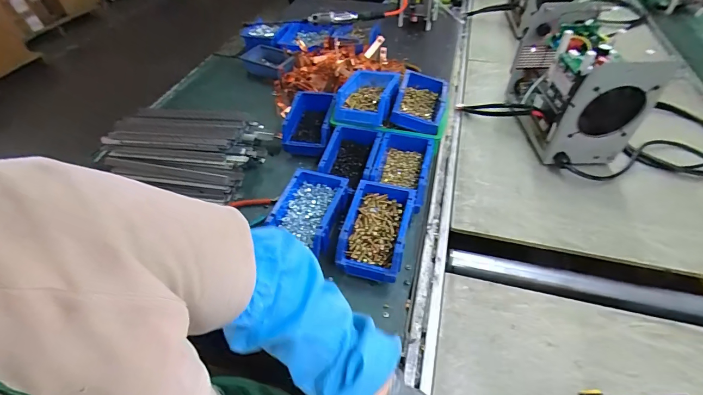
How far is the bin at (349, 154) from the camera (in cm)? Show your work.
Opposite edges: (379, 130), (350, 192)
True size ~ 14.0 cm
Size in pixels = sqrt((379 - 350)**2 + (192 - 130)**2) = 68 px
Focal length ~ 350 px
Depth = focal length * true size / size in pixels = 350 * 14.0 / 68 = 72.1 cm
